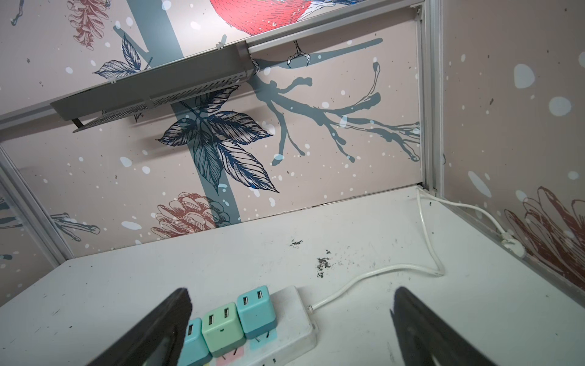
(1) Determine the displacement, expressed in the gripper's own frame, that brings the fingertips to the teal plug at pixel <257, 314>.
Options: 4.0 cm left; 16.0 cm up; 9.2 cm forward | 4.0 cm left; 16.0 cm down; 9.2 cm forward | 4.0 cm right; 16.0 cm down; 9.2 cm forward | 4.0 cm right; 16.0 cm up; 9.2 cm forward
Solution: 4.0 cm left; 16.0 cm down; 9.2 cm forward
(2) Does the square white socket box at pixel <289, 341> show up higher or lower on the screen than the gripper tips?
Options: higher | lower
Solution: lower
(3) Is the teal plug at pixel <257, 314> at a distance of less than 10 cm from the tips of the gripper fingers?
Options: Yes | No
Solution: No
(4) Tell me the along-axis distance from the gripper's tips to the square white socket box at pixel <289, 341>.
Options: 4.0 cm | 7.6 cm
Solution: 7.6 cm
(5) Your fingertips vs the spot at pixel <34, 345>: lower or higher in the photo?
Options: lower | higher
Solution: higher
